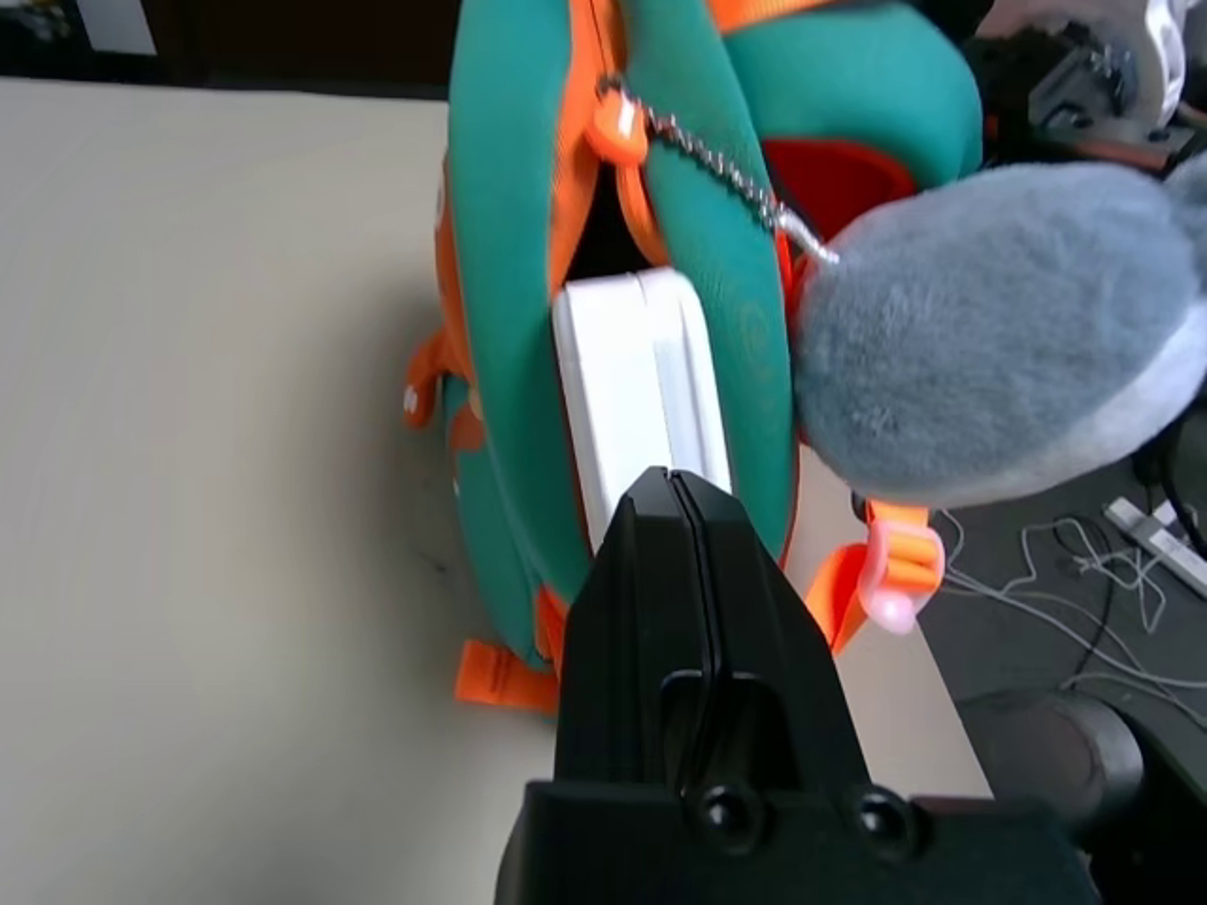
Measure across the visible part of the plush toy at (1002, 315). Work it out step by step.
Actual size ≈ 7.3 cm
Edge pixels: (995, 171), (1011, 497)
Size in the image = √((1011 − 995)² + (497 − 171)²) = 326 px
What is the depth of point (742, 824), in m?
0.06
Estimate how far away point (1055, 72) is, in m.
0.23
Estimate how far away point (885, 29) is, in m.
0.17
